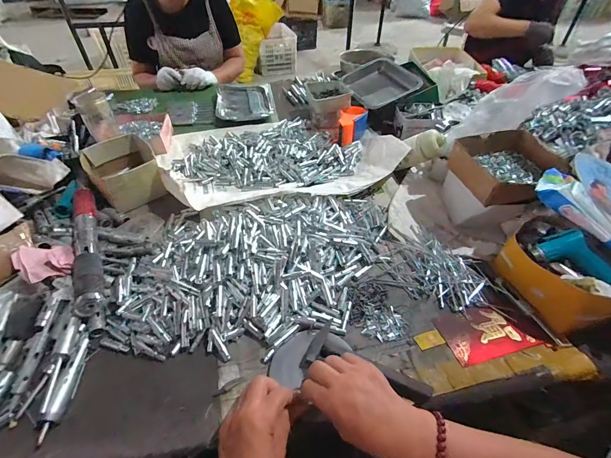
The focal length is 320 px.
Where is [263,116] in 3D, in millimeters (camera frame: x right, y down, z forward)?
(-138, -373, 1055)

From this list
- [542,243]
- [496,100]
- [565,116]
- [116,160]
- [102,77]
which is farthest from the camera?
[102,77]

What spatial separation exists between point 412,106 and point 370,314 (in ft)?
2.438

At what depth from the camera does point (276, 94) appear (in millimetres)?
1272

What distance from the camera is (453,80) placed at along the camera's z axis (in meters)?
1.051

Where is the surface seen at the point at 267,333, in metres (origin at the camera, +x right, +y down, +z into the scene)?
(-0.060, 0.163, 0.496)

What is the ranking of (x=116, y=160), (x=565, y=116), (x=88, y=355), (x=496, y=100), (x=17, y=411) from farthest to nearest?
1. (x=565, y=116)
2. (x=116, y=160)
3. (x=496, y=100)
4. (x=88, y=355)
5. (x=17, y=411)

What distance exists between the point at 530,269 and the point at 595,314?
101 mm

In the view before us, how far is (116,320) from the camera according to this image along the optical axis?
519 mm

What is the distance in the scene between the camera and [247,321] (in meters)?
0.512

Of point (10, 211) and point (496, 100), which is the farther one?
point (496, 100)

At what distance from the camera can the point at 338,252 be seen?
24.74 inches

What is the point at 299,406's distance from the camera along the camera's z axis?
40.7 cm

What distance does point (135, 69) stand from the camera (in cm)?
140.3

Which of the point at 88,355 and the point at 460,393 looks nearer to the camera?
the point at 460,393

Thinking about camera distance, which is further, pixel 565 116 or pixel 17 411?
pixel 565 116

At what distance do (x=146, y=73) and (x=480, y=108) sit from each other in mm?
1355

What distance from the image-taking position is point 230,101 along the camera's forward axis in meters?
1.187

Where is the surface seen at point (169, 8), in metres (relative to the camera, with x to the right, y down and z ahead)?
(-0.533, -0.865, 1.252)

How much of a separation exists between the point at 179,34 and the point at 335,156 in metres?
0.963

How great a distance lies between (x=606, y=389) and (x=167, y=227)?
121.3 cm

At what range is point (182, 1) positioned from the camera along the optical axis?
127.3 centimetres

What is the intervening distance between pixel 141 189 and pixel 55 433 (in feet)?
1.558
